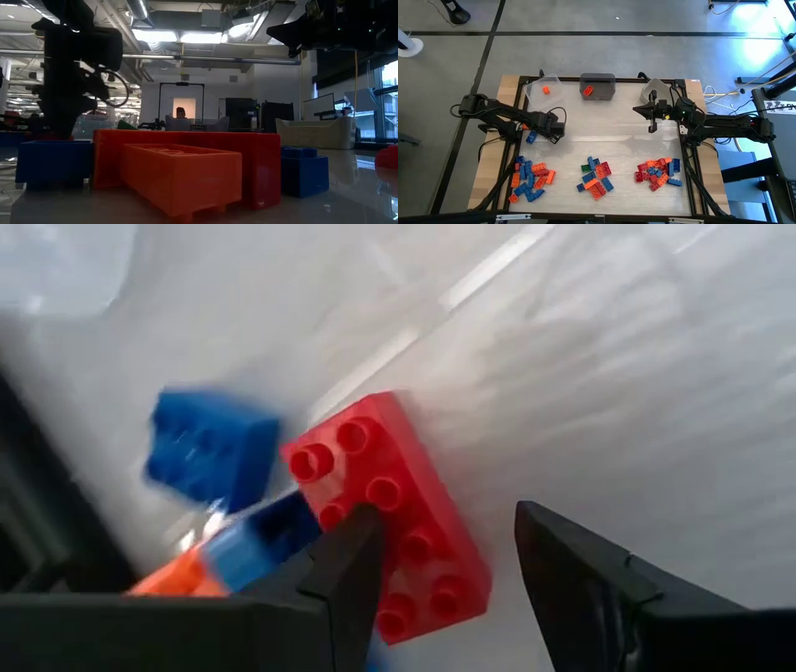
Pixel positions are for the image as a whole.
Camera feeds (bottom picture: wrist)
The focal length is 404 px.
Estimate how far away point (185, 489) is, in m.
0.12
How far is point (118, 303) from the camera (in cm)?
13.3
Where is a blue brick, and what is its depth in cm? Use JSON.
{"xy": [213, 448], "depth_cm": 11.4}
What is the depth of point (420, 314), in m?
0.11
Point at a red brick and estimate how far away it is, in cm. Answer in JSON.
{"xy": [387, 517], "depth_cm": 10.1}
